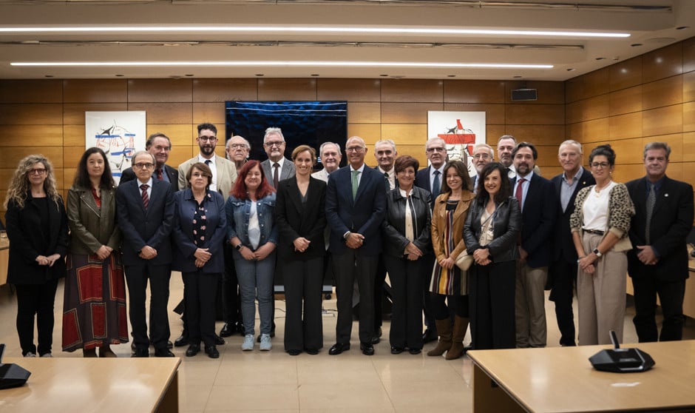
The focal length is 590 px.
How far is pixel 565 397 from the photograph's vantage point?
2297 mm

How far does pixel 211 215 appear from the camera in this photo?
5.07m

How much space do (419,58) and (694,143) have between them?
14.0 ft

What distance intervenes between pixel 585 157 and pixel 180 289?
8.16m

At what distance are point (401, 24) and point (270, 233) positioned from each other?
3720 mm

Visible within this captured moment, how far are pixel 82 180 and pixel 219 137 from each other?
6796mm

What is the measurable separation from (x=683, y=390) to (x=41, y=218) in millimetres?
4576

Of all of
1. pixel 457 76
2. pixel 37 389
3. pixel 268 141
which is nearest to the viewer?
pixel 37 389

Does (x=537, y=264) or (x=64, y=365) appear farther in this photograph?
(x=537, y=264)

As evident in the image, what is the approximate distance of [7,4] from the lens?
23.5ft

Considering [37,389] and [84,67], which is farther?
[84,67]

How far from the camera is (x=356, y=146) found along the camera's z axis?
5234 millimetres

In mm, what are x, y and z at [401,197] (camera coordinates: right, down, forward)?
(466, -74, 5113)

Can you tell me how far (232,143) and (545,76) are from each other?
25.2 ft

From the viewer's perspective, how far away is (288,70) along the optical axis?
1065 cm

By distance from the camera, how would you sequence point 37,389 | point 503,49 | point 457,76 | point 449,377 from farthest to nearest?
point 457,76 > point 503,49 > point 449,377 > point 37,389

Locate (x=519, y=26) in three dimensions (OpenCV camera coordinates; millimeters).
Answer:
(2281, -2389, 7805)

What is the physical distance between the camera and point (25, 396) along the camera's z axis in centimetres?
237

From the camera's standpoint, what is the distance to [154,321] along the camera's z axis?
4.97m

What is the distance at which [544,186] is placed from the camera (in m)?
5.01

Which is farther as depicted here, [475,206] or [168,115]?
[168,115]

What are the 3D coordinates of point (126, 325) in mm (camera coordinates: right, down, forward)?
(-1872, 1003, 4973)

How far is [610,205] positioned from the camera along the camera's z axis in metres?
4.51
